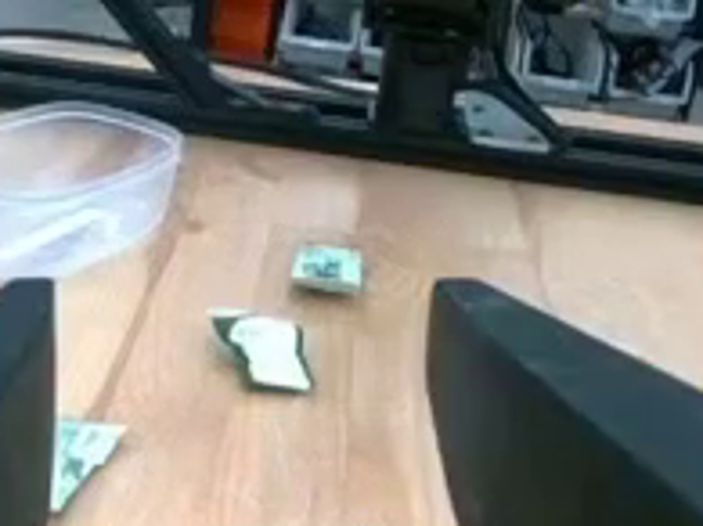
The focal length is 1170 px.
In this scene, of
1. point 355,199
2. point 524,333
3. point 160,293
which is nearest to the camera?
point 524,333

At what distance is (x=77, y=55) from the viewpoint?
2.782 ft

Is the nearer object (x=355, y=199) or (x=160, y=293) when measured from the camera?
(x=160, y=293)

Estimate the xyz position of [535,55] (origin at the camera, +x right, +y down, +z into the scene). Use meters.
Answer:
(0.385, -0.450, 2.606)

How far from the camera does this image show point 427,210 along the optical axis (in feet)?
2.294

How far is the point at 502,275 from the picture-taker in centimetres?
63.4

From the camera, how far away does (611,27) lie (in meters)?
2.488

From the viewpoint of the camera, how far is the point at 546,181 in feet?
2.545

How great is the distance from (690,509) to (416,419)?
41.9cm

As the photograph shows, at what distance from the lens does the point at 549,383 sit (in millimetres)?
88

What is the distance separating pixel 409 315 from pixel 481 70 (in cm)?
28.0

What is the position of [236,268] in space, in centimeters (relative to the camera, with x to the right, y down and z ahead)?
(-5.9, 0.2, 59.2)

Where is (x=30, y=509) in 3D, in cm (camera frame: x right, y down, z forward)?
(-2.5, 1.9, 9.2)

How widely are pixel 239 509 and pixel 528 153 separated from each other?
1.372 feet

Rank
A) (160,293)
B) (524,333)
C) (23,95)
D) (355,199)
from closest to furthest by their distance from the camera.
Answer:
(524,333) → (160,293) → (355,199) → (23,95)

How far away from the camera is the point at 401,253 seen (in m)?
0.639

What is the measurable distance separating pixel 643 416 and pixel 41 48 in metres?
0.832

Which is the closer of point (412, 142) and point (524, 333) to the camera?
point (524, 333)

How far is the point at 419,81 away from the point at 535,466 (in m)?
0.686

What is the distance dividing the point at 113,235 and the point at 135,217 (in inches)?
0.72

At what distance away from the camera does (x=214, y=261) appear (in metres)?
0.592

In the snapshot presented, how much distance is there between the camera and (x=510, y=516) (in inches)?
3.74
